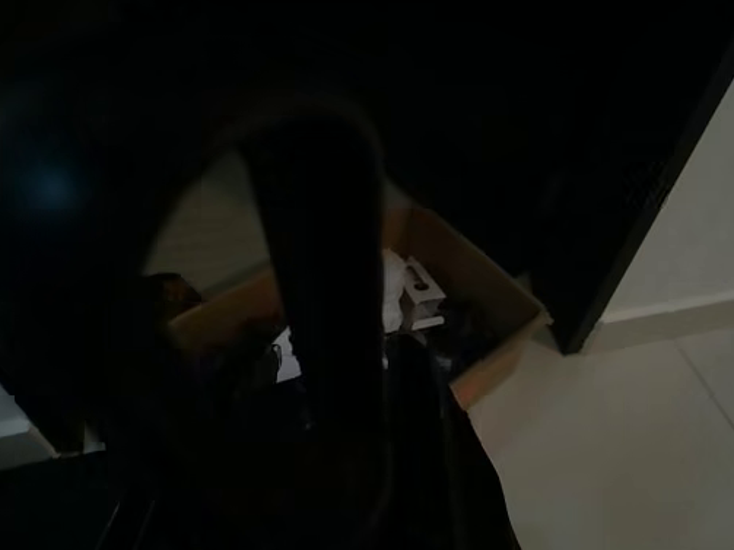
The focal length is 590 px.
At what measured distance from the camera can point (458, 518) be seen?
67 mm

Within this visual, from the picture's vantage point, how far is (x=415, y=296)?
85.6 centimetres

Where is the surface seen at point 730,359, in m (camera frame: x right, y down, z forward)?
(0.593, 0.138, 0.947)

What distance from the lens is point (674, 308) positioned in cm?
91.2

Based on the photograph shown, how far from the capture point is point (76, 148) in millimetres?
49

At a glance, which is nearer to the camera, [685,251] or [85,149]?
[85,149]

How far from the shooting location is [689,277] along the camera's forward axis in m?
0.87

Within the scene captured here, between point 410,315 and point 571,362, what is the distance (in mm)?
289

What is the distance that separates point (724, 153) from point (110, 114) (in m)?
0.79

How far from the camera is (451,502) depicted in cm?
6.8

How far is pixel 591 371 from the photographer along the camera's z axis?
3.044 feet

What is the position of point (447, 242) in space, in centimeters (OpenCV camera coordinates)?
(12.0, -4.8, 88.3)

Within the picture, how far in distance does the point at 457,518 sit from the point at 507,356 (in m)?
0.73

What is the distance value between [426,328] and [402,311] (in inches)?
1.82

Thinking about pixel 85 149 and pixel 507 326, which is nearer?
pixel 85 149

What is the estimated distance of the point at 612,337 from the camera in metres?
0.92

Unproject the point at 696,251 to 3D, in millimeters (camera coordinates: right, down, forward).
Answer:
(471, -33, 830)

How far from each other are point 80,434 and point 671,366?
88.5cm

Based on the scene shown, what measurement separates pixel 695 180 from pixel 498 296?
290mm

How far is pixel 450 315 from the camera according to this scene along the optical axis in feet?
2.84

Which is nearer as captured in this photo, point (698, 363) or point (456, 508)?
point (456, 508)
